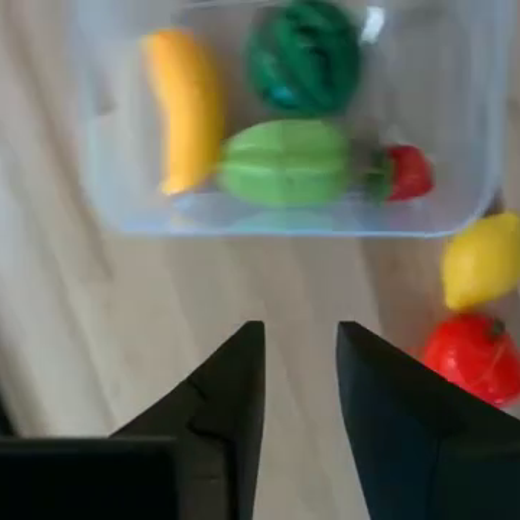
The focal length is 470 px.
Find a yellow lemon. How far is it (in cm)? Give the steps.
Location: (483, 257)
Edge pixels: (471, 225), (496, 299)
Span in pixels = √((496 - 471)² + (299 - 225)²) = 78 px
Real span ≈ 4.4 cm
Depth = focal length × real span / span in pixels = 470 × 4.4 / 78 = 26.5 cm
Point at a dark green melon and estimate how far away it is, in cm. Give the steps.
Location: (302, 57)
Edge pixels: (247, 59), (360, 59)
Span in pixels = 360 - 247 = 113 px
Real span ≈ 5.8 cm
Depth = focal length × real span / span in pixels = 470 × 5.8 / 113 = 24.1 cm
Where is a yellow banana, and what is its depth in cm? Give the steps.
Location: (184, 104)
Edge pixels: (159, 113), (225, 104)
Span in pixels = √((225 - 159)² + (113 - 104)²) = 67 px
Real span ≈ 3.9 cm
Depth = focal length × real span / span in pixels = 470 × 3.9 / 67 = 27.4 cm
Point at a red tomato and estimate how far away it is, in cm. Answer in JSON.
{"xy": [475, 356], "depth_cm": 25.8}
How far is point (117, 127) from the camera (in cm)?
31.6
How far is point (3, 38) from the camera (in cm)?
31.8
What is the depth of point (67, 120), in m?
0.322
